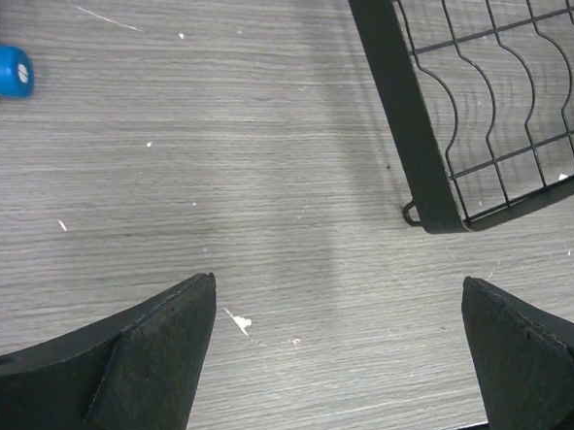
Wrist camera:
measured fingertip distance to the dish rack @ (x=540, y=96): 28.3 centimetres
